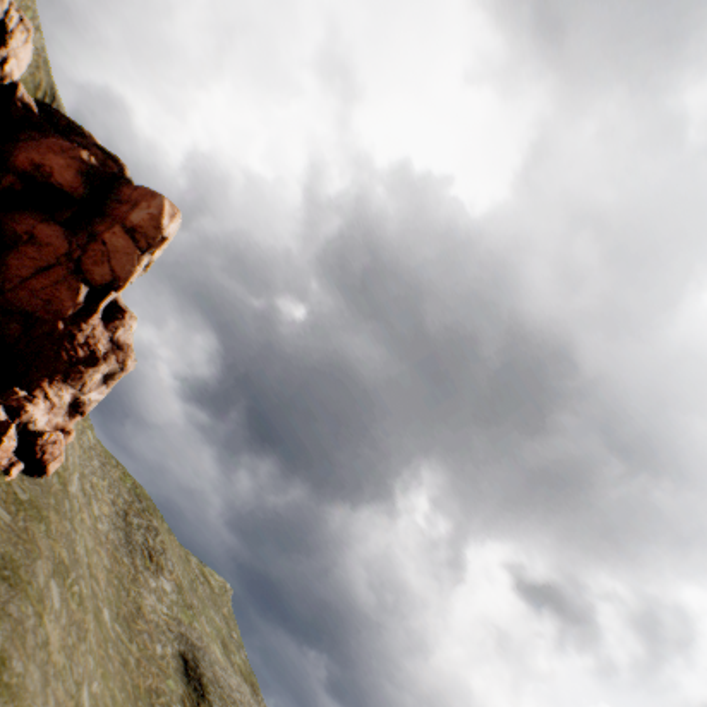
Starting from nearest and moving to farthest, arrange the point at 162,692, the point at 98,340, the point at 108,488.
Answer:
the point at 98,340 < the point at 162,692 < the point at 108,488

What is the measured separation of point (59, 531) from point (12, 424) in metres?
4.41

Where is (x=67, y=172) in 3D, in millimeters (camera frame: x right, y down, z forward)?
(-10546, -6523, 23173)

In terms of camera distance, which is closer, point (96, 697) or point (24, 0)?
point (96, 697)

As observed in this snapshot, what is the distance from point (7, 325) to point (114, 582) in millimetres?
18025

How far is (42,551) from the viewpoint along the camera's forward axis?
1806cm

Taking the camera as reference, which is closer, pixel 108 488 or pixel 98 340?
pixel 98 340

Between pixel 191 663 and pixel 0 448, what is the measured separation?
2538 centimetres

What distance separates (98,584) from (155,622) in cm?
751

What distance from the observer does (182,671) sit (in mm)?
34382

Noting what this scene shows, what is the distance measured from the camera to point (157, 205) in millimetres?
24195

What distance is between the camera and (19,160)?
2303 centimetres

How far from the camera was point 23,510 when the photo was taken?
18.1 m

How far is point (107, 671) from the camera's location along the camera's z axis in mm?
25356

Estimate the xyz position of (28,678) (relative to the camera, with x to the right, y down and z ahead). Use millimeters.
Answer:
(-8483, 8684, 14647)

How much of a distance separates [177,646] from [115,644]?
9.36m

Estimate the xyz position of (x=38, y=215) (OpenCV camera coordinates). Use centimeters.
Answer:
(-1148, -484, 2278)

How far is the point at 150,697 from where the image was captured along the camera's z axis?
1147 inches

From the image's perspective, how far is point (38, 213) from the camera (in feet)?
75.0

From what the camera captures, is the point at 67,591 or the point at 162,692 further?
the point at 162,692

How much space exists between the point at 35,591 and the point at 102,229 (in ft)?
44.2

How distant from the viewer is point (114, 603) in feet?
102

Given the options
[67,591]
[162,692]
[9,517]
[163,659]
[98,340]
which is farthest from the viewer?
[163,659]
